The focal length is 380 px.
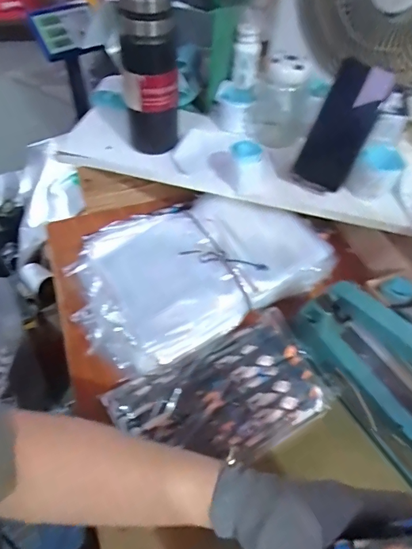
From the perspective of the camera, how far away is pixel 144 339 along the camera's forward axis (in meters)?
0.48

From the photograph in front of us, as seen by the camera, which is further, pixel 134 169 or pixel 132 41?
pixel 134 169

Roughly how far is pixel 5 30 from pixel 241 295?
2184mm

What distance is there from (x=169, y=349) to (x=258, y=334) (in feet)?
0.40

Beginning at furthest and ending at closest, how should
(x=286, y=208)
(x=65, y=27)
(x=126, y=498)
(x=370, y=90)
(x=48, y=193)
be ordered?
(x=65, y=27) → (x=48, y=193) → (x=286, y=208) → (x=370, y=90) → (x=126, y=498)

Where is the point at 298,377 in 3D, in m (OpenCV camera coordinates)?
(0.116, 0.129, 0.477)

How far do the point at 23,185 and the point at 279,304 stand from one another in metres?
1.24

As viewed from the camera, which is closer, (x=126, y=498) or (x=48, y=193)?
(x=126, y=498)

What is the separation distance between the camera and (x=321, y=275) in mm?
599

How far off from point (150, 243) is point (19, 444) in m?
0.30

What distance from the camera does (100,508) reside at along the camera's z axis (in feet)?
0.99

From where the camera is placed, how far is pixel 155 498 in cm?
29.9

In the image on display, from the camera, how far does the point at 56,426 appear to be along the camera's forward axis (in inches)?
12.48

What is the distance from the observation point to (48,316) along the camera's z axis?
100.9cm

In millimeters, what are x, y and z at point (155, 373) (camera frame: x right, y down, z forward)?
(-67, 129, 496)

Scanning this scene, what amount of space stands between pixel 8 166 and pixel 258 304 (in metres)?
1.64

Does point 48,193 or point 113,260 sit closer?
point 113,260

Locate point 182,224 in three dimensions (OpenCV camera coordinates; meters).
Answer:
(-0.036, -0.078, 0.589)

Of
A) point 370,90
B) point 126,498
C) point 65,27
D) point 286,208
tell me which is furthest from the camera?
point 65,27

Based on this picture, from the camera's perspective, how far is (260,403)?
45.4 cm

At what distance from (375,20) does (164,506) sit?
0.68 meters

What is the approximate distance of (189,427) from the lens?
433mm

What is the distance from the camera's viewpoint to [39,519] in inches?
11.85
